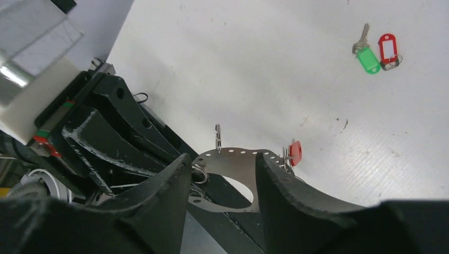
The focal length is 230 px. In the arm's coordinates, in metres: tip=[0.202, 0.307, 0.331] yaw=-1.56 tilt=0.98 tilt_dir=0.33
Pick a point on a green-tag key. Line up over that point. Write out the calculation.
Green-tag key: at (366, 57)
Going straight down, the gripper lands at: (243, 152)
Error right in the image ≈ 0.118 m
Error up in the image ≈ 0.142 m
Image right, in the arm's axes = (cos(yaw), sin(yaw)) = (cos(-1.56), sin(-1.56)) = (0.011, -1.000)
Image up, in the arm's axes = (-sin(yaw), cos(yaw)) = (1.000, 0.011)
Move = error right · image right + error up · image up = 0.118 · (0.011, -1.000) + 0.142 · (1.000, 0.011) = (0.143, -0.116) m
New position = tip + move = (0.202, 0.307) + (0.143, -0.116) = (0.345, 0.191) m
Length of the move = √(0.143² + (-0.116)²) = 0.184 m
Lined up before the move (within 0.02 m)? 0.184 ≥ 0.02, so no
